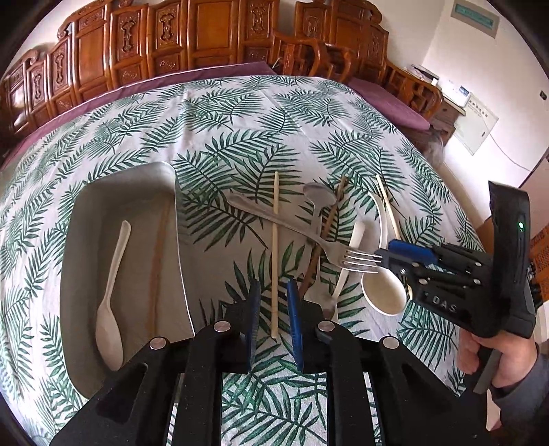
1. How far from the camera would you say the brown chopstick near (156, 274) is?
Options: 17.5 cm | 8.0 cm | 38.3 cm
17.5 cm
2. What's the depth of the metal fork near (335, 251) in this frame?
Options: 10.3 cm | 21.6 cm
21.6 cm
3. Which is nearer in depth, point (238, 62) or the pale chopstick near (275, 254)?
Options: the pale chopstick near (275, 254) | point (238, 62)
the pale chopstick near (275, 254)
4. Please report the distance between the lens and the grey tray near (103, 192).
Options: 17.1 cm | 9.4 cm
17.1 cm
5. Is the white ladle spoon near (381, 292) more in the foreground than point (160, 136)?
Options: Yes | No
Yes
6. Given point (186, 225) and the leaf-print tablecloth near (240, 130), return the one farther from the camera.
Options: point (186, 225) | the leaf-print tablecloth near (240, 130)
the leaf-print tablecloth near (240, 130)
